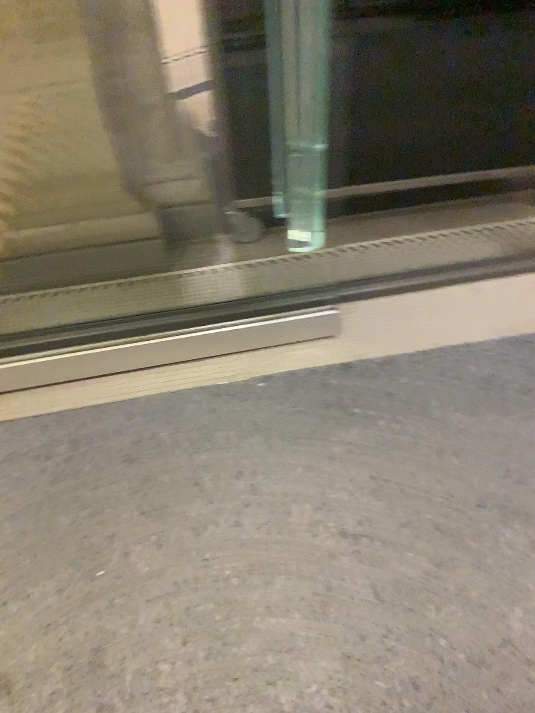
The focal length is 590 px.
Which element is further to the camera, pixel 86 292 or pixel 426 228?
pixel 426 228

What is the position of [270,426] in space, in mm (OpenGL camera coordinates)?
(11, -214, -1637)

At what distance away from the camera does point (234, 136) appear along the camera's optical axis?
7.06ft

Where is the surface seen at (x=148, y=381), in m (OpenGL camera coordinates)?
(-0.36, -0.10, -1.77)

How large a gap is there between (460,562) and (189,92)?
168 centimetres

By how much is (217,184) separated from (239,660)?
1606 millimetres

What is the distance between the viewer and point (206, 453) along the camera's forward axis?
158cm

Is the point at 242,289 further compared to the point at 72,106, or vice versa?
the point at 242,289

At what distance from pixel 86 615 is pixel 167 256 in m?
1.27

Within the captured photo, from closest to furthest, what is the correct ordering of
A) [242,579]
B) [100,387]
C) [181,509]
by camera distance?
[242,579] → [181,509] → [100,387]

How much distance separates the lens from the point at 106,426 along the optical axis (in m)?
1.66

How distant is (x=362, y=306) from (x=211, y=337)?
0.51m

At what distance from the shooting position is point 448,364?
69.3 inches

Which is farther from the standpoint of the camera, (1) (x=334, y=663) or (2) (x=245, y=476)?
(2) (x=245, y=476)

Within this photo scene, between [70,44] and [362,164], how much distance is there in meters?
1.00

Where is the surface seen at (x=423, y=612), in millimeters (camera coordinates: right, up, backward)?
(337, -566, -1264)

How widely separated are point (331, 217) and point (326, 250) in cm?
19

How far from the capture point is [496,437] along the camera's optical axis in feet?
5.15

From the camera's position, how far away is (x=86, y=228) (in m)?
2.06

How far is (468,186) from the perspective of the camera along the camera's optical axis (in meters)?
2.18

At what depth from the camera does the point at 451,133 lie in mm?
2008

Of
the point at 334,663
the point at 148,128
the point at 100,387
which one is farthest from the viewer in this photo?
the point at 148,128

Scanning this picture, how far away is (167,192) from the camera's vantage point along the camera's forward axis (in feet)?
6.96
